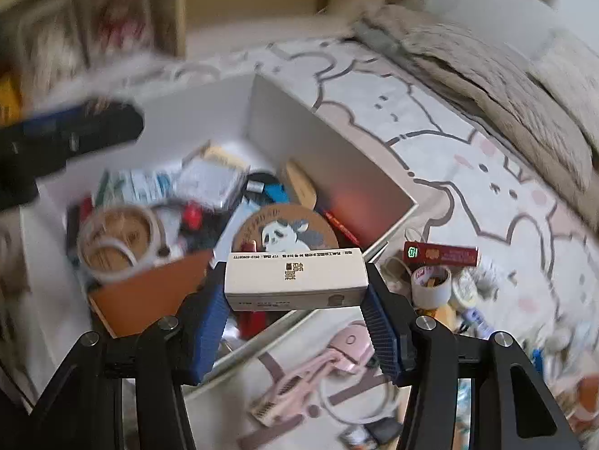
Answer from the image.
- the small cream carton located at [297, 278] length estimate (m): 0.054
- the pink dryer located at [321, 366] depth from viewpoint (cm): 21.8
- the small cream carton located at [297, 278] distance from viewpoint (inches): 4.0
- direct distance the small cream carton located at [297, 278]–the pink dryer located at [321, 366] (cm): 17.0
